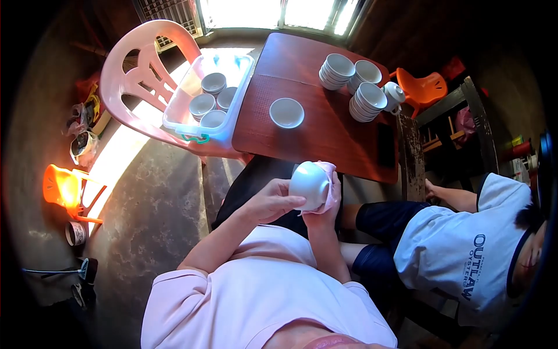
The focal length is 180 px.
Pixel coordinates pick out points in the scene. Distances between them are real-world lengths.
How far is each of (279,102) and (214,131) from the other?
0.661 feet

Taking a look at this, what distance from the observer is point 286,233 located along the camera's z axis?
1.466ft

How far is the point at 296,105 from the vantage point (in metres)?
0.498

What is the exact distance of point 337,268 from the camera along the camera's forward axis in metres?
0.343

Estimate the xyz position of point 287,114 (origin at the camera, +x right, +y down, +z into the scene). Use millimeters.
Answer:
(23, -169, 494)

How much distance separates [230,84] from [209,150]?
0.275 meters

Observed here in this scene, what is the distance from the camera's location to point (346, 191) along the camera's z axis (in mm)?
1113

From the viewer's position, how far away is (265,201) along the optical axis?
314mm

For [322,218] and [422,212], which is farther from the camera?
[422,212]

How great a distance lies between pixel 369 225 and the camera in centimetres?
54.7

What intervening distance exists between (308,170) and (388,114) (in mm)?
504

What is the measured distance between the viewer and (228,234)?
0.334 m

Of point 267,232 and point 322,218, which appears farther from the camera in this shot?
point 267,232

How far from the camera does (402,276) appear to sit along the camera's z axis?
39.2 cm

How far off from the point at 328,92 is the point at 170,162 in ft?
3.345

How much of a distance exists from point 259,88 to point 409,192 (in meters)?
0.691

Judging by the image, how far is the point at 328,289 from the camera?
0.848ft

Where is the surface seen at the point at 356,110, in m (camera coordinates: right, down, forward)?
(0.244, -0.200, 0.503)

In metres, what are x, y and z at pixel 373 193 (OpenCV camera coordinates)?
(0.628, 0.136, 1.069)

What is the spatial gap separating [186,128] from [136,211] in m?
0.946
